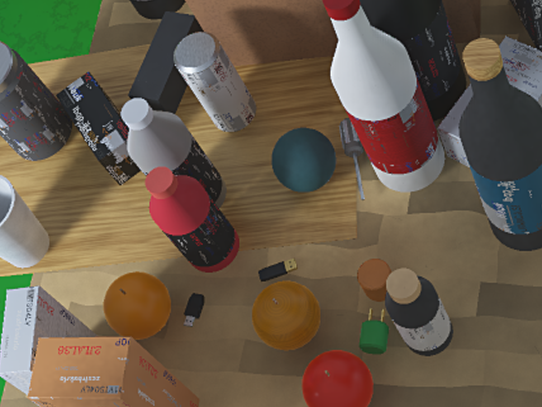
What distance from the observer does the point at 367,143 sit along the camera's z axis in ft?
4.062

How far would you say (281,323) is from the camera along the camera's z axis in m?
1.217

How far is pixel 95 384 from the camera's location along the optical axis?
110.8 cm

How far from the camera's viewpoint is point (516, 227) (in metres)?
1.194

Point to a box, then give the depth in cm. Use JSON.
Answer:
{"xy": [114, 394], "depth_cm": 109.7}

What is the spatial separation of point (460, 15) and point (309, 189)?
9.77 inches

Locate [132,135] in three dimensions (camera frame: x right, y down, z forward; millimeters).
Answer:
(-142, -70, 1253)

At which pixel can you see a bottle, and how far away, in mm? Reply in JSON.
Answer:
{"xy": [169, 147], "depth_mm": 1257}

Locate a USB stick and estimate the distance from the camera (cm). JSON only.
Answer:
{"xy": [277, 270], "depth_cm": 130.6}

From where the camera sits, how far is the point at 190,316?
1.314 m

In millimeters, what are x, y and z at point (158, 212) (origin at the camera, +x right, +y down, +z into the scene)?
(-113, 9, 1240)

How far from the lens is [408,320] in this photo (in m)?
1.144

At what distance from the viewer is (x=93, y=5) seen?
262.3 centimetres

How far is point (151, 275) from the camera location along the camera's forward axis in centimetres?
130.3
